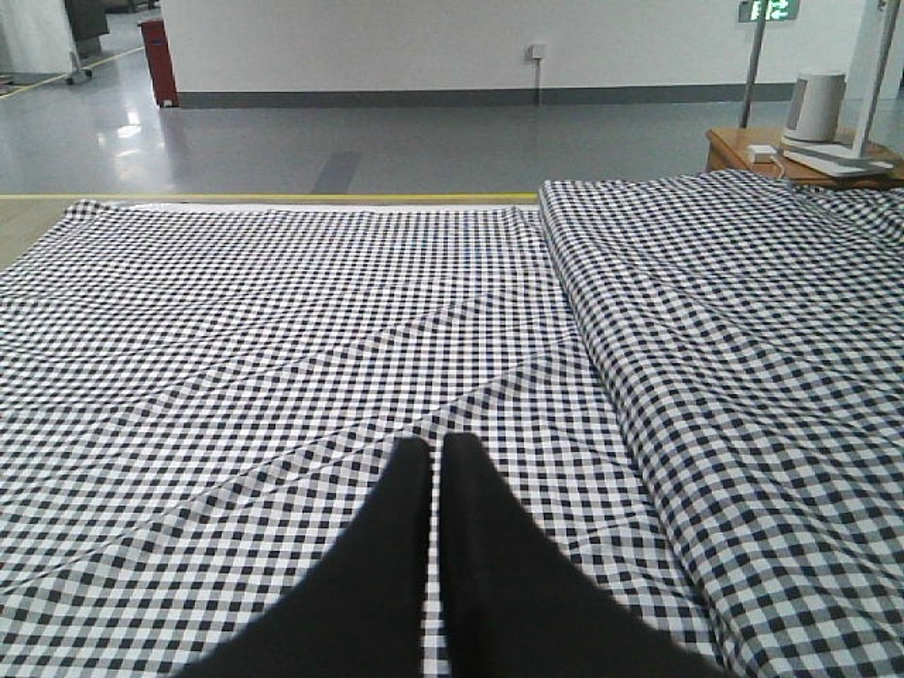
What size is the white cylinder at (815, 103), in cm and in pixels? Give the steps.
True span ≈ 18.0 cm
Edges: (807, 142), (823, 71)
Span in the image = √((823 − 807)² + (142 − 71)²) = 73 px
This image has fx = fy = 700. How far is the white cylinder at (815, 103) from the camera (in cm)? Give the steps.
Distance from the camera = focal length × true span ÷ span in the image = 700 × 18.0 ÷ 73 = 172.6 cm
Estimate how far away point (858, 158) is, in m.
1.706
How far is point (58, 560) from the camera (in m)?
0.681
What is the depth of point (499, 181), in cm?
338.5
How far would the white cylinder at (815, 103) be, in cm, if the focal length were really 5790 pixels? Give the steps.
Distance from the camera = focal length × true span ÷ span in the image = 5790 × 18.0 ÷ 73 = 1427.7 cm
